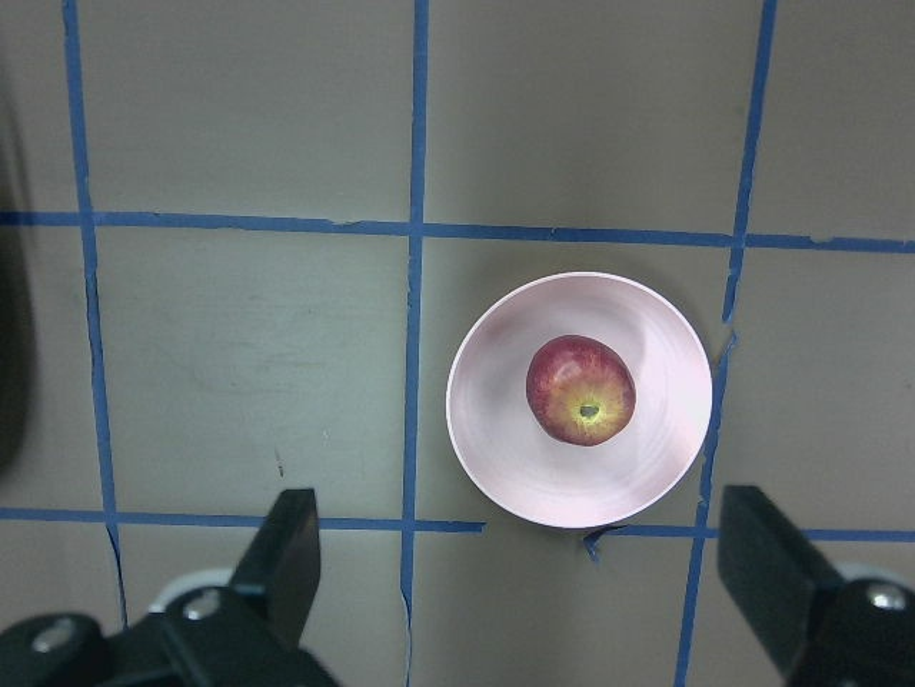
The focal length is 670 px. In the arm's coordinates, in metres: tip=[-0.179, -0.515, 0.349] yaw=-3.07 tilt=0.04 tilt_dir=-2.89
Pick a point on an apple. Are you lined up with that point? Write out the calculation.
Apple: at (579, 382)
Where the gripper would land: (477, 301)
Offset right in the picture ≈ 0.064 m
Offset up in the picture ≈ -0.045 m
Picture right, in the arm's axes = (cos(yaw), sin(yaw)) = (cos(-3.07), sin(-3.07)) = (-0.997, -0.072)
Picture up, in the arm's axes = (-sin(yaw), cos(yaw)) = (0.072, -0.997)
Move = offset right * picture right + offset up * picture up = 0.064 * (-0.997, -0.072) + (-0.045) * (0.072, -0.997) = (-0.067, 0.040) m
Goal = tip + move = (-0.179, -0.515) + (-0.067, 0.040) = (-0.246, -0.475) m
Length of the move = sqrt((-0.067)^2 + 0.040^2) = 0.078 m
Lined up (within 0.02 m)? 0.078 >= 0.02, so no
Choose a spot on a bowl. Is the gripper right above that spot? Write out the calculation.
Bowl: at (554, 483)
Where the gripper would land: (477, 301)
Offset right in the picture ≈ 0.057 m
Offset up in the picture ≈ -0.143 m
Picture right, in the arm's axes = (cos(yaw), sin(yaw)) = (cos(-3.07), sin(-3.07)) = (-0.997, -0.072)
Picture up, in the arm's axes = (-sin(yaw), cos(yaw)) = (0.072, -0.997)
Move = offset right * picture right + offset up * picture up = 0.057 * (-0.997, -0.072) + (-0.143) * (0.072, -0.997) = (-0.067, 0.138) m
Goal = tip + move = (-0.179, -0.515) + (-0.067, 0.138) = (-0.246, -0.377) m
Length of the move = sqrt((-0.067)^2 + 0.138^2) = 0.153 m
Lined up (within 0.02 m)? 0.153 >= 0.02, so no
